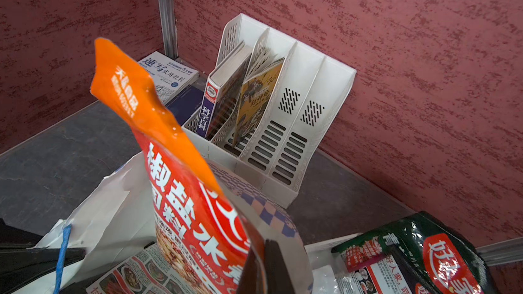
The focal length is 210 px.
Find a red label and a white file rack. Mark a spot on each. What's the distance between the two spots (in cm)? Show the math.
Red label: pixel (452, 278), depth: about 36.4 cm
White file rack: pixel (268, 159), depth: about 63.3 cm
Offset across the image: about 34.5 cm
Depth offset = 63.3 - 36.4 = 26.9 cm
Total distance = sqrt(offset across the image^2 + depth offset^2) = sqrt(34.5^2 + 26.9^2) = 43.7 cm
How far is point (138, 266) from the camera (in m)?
0.291
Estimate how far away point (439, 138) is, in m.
0.519
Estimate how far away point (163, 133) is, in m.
0.094
